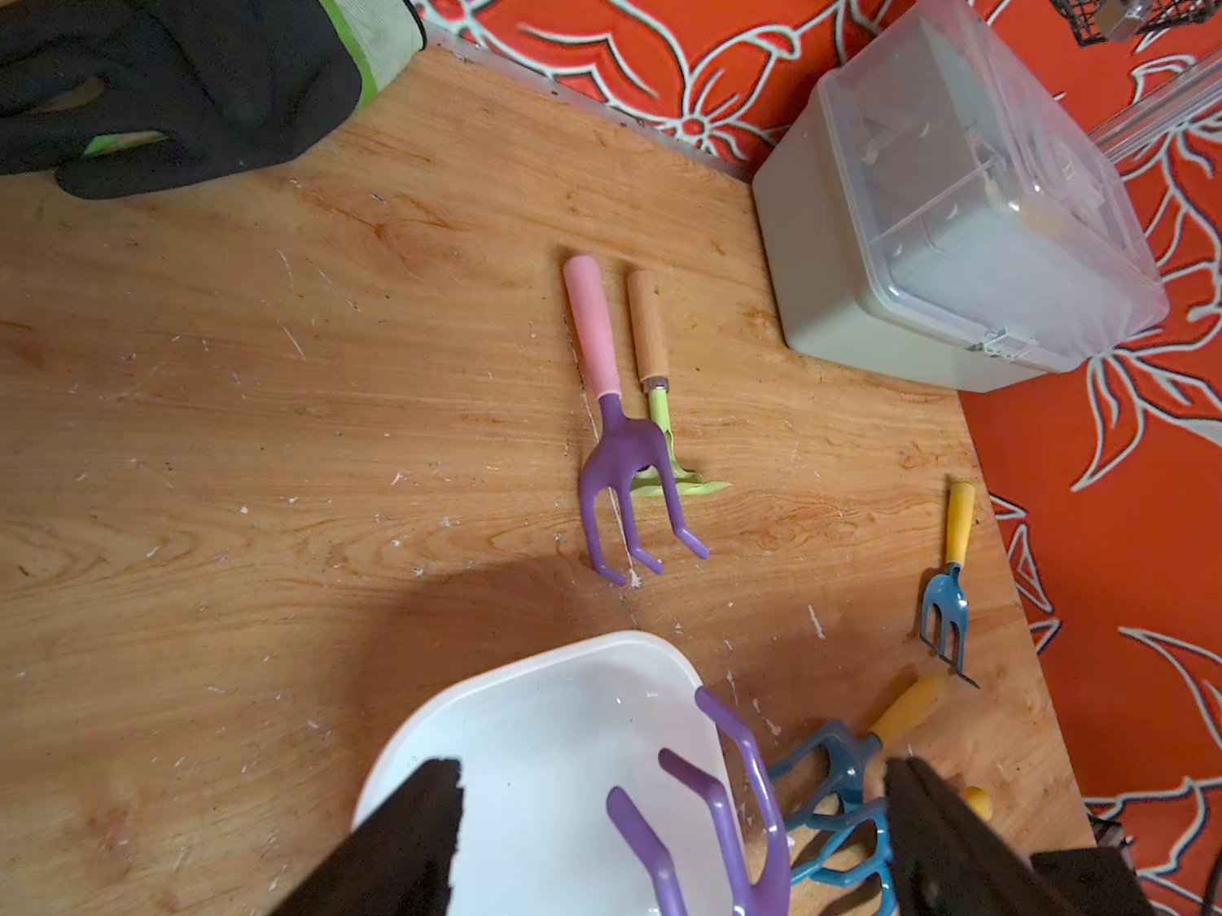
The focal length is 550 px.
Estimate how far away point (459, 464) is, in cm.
30.9
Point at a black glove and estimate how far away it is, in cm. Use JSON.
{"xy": [226, 79], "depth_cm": 27.1}
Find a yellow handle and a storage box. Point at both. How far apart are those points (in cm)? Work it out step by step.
Yellow handle: pixel (959, 514), depth ≈ 60.4 cm
Storage box: pixel (959, 256), depth ≈ 41.6 cm
Gap in the image plane ≈ 22.1 cm
Depth gap = 60.4 - 41.6 = 18.8 cm
Straight-line distance = sqrt(gap in the image plane^2 + depth gap^2) = sqrt(22.1^2 + 18.8^2) = 29.0 cm
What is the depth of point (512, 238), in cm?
37.5
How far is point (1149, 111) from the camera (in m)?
0.61
